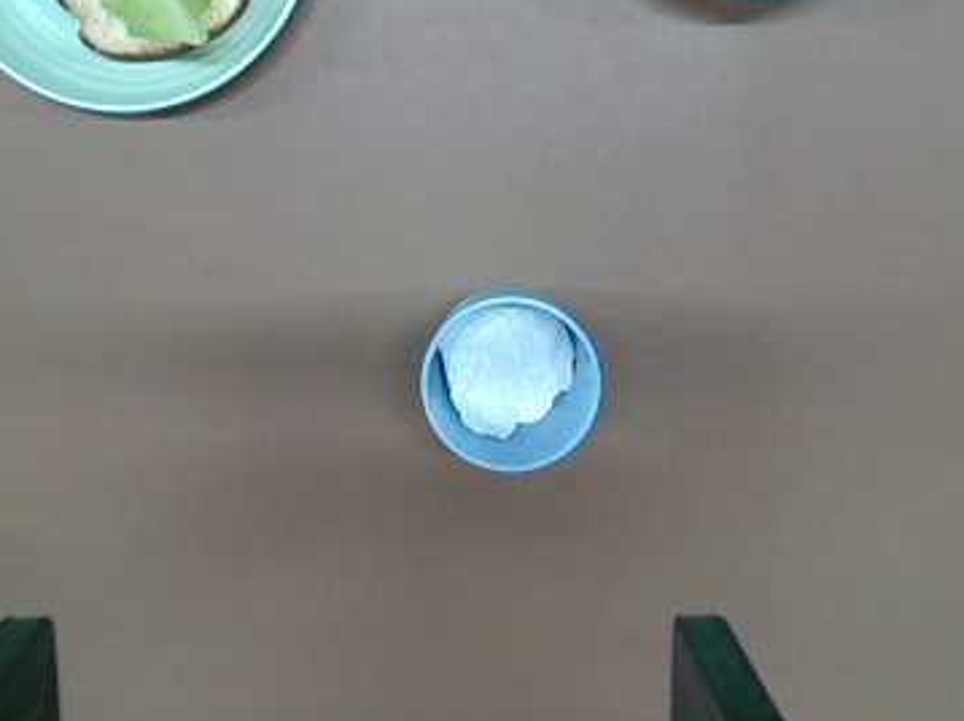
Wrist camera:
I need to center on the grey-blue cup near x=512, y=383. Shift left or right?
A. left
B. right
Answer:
B
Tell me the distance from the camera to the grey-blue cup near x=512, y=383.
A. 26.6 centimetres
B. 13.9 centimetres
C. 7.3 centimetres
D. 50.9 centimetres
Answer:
D
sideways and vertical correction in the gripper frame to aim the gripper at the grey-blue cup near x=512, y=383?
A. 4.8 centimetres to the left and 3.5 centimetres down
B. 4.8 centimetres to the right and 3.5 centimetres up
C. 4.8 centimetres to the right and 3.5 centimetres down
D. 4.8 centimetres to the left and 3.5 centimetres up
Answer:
C
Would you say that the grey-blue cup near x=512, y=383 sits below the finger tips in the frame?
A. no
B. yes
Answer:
A
